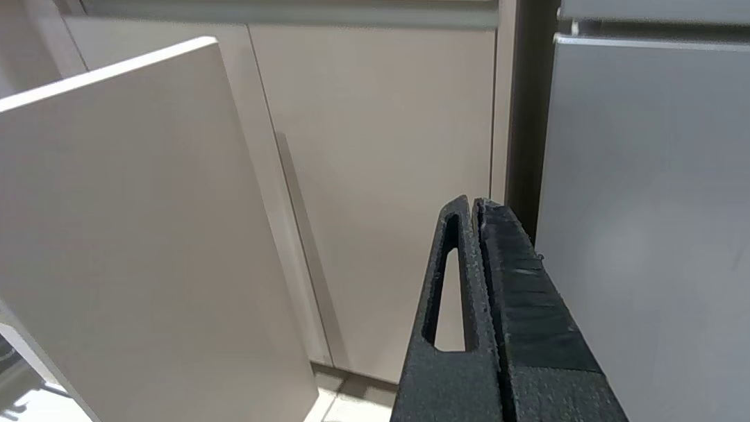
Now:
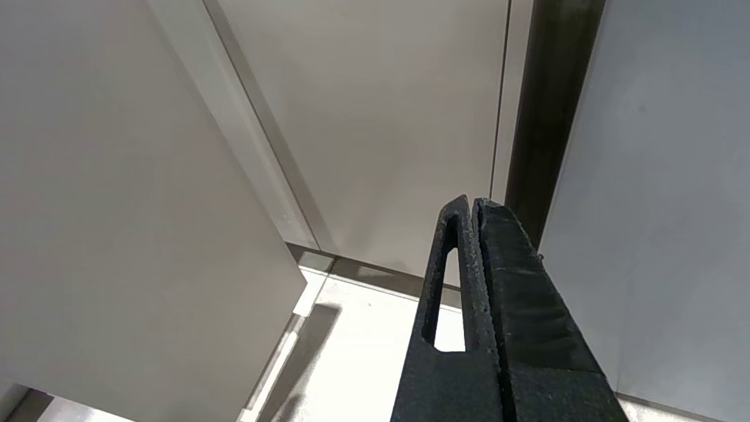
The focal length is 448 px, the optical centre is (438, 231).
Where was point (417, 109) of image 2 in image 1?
[426, 226]
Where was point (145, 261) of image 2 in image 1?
[204, 335]
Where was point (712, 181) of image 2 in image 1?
[638, 261]
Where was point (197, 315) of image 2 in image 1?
[228, 399]
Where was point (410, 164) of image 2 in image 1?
[419, 274]
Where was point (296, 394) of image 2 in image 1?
out of view
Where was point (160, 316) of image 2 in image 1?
[202, 390]
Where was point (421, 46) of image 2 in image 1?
[431, 180]
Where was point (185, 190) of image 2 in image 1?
[243, 284]
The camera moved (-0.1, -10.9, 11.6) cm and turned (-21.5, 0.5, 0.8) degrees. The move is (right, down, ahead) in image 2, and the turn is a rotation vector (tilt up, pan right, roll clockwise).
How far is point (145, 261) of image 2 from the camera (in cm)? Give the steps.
Same point in image 1: (204, 335)
Lens distortion: small
Without the rotation = (204, 335) rotated by (21.5, -0.5, -0.8) degrees = (203, 168)
Disparity in y = 168 - 261 = -93 px
Pixels from centre = 168 - 231 = -63 px
Depth = (focal length * move down - pixels from centre * move ahead) / disparity = (448 * (-10.9) - (-63) * 11.6) / (-93) = (-4883.2 - (-730.8)) / (-93) = -4152.4 / (-93) = 44.6 cm
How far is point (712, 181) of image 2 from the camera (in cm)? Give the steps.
Same point in image 1: (638, 261)
Lens distortion: small
Without the rotation = (638, 261) rotated by (21.5, -0.5, -0.8) degrees = (642, 86)
Disparity in y = 86 - 181 = -95 px
Pixels from centre = 86 - 231 = -145 px
Depth = (focal length * move down - pixels from centre * move ahead) / disparity = (448 * (-10.9) - (-145) * 11.6) / (-95) = (-4883.2 - (-1682)) / (-95) = -3201.2 / (-95) = 33.7 cm
